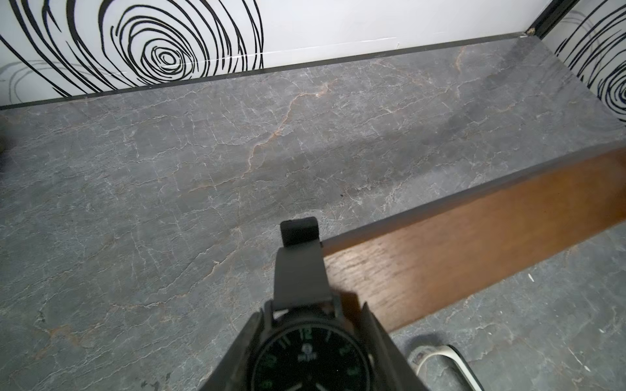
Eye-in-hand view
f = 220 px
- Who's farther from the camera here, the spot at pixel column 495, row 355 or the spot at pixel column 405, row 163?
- It would be the spot at pixel column 405, row 163.
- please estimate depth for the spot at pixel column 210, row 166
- About 0.287 m.
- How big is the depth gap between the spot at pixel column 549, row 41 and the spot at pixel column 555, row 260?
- About 0.216 m further away.
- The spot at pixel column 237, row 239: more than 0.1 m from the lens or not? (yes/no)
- yes
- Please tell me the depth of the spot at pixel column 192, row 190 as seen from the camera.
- The spot at pixel column 192, row 190 sits about 0.272 m away.
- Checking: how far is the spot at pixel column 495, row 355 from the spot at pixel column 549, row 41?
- About 0.650 m, straight-line.
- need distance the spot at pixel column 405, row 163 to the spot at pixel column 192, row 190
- 0.289 m or so.
